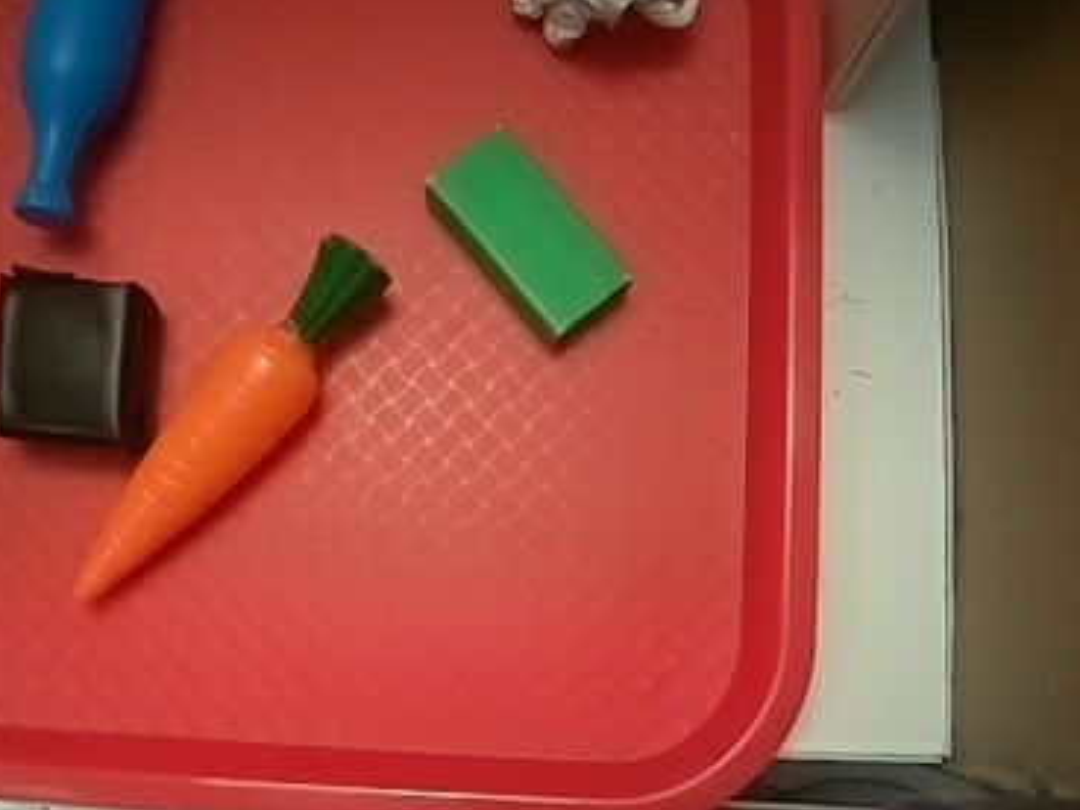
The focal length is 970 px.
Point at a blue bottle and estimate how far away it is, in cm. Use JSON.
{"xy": [89, 30], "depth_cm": 28.3}
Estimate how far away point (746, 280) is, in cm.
30.0
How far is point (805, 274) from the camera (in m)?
0.288
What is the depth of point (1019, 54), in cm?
26.3
